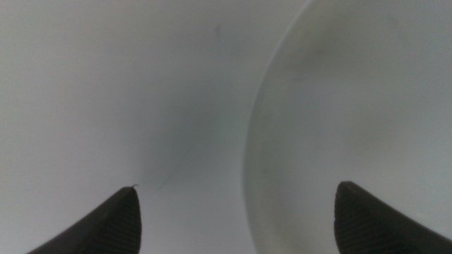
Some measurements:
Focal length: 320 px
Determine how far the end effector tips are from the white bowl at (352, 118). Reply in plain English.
The white bowl lies roughly 6.3 centimeters from the fingertips.
